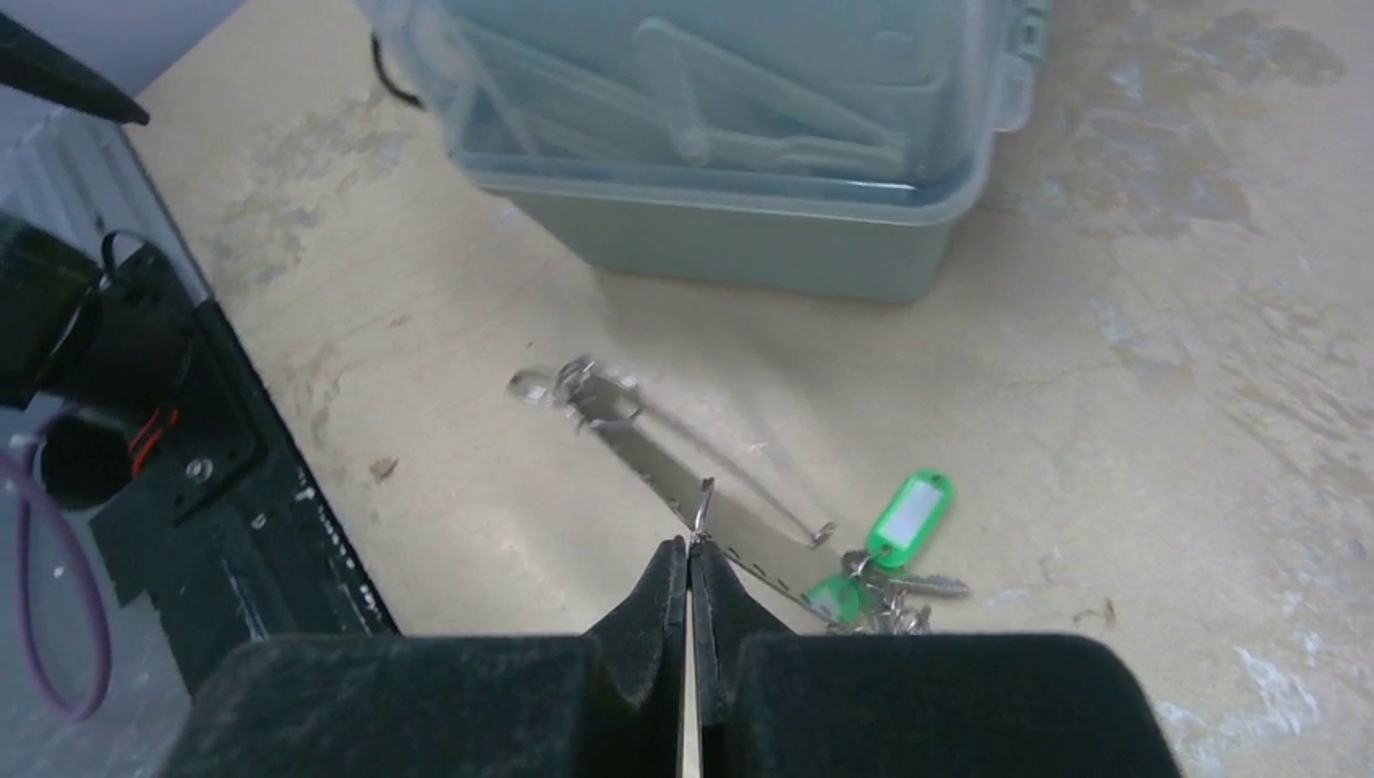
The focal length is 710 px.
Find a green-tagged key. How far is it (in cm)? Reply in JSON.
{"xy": [903, 527], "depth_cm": 30.9}
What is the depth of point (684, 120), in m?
0.23
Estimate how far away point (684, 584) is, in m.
0.11
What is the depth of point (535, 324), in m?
0.39
